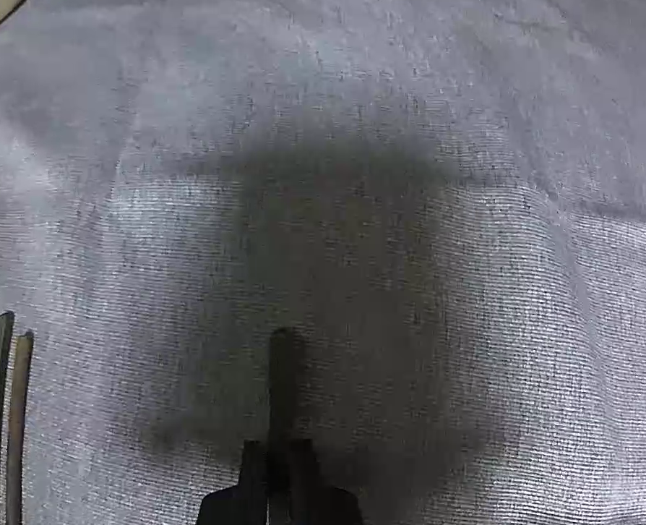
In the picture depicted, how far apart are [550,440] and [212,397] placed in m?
0.107

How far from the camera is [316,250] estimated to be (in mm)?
141

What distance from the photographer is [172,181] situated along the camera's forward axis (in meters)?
0.150

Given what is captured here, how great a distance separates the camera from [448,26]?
0.182 m

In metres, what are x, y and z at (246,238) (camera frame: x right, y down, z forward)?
(-0.025, -0.008, 0.142)

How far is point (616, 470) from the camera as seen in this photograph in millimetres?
115

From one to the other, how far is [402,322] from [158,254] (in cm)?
8.1

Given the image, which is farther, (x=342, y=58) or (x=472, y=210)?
(x=342, y=58)

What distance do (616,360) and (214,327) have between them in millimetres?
137

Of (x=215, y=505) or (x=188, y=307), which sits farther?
(x=188, y=307)

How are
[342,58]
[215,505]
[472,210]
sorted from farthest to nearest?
[342,58], [472,210], [215,505]

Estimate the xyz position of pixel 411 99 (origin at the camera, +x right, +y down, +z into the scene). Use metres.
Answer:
(0.035, -0.064, 0.164)

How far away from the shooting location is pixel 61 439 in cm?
11.8

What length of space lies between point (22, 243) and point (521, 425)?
0.188 metres

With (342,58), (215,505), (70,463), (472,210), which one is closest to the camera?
(215,505)

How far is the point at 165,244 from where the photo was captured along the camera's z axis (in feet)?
0.465

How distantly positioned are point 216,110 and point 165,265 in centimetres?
6.5

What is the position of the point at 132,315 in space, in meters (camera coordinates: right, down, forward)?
(-0.061, 0.016, 0.133)

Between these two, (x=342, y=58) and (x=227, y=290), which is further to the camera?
(x=342, y=58)

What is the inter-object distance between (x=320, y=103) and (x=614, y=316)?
13.2cm

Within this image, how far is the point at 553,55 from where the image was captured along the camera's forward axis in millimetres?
180

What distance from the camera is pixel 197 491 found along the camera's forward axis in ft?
0.375

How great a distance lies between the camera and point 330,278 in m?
0.138
